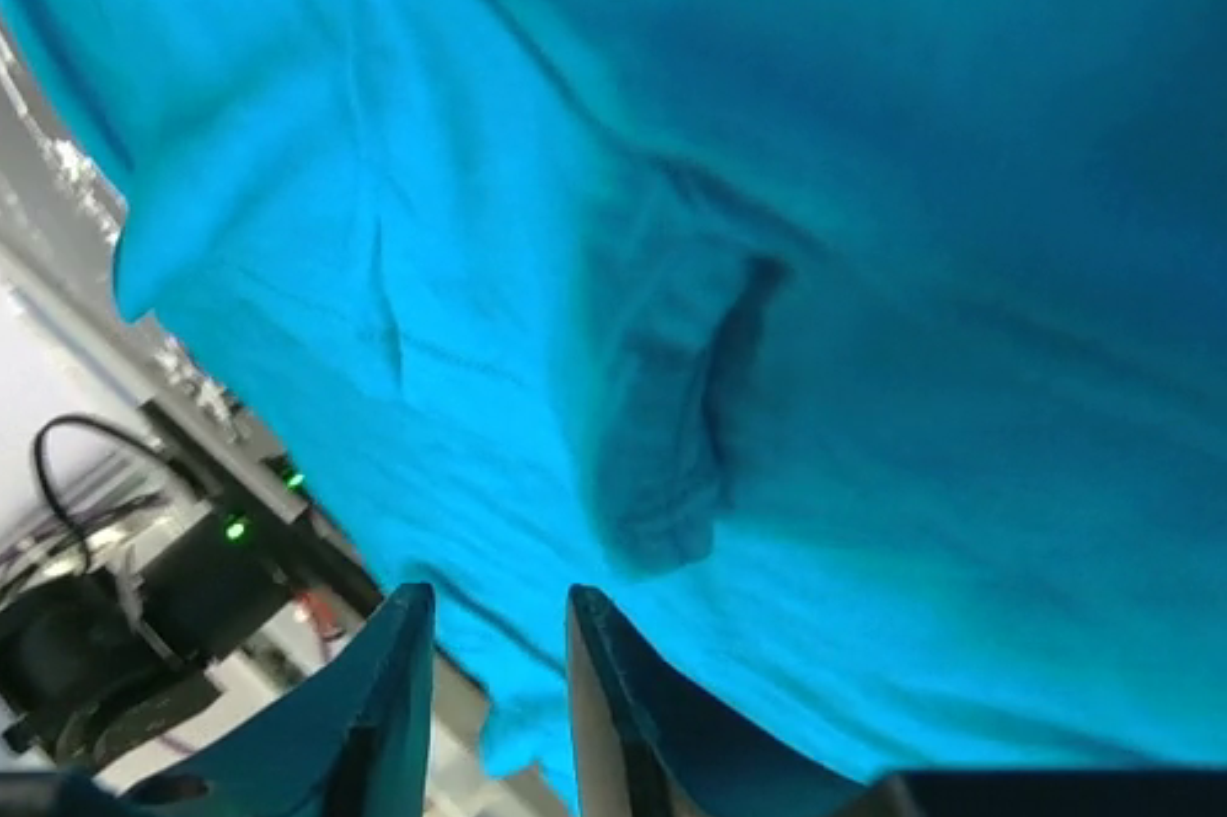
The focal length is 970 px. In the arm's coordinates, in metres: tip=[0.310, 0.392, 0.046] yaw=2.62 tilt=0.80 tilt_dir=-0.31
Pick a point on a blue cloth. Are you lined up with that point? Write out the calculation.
Blue cloth: at (770, 257)
Where the gripper would land if it went straight down: (641, 468)
Error right in the image ≈ 0.012 m
Error up in the image ≈ 0.063 m
Image right, in the arm's axes = (cos(yaw), sin(yaw)) = (cos(2.62), sin(2.62)) = (-0.867, 0.498)
Image up, in the arm's axes = (-sin(yaw), cos(yaw)) = (-0.498, -0.867)
Move = error right * image right + error up * image up = 0.012 * (-0.867, 0.498) + 0.063 * (-0.498, -0.867) = (-0.042, -0.049) m
New position = tip + move = (0.310, 0.392) + (-0.042, -0.049) = (0.268, 0.343) m
Length of the move = sqrt((-0.042)^2 + (-0.049)^2) = 0.065 m
Lined up (within 0.02 m)? 0.065 >= 0.02, so no
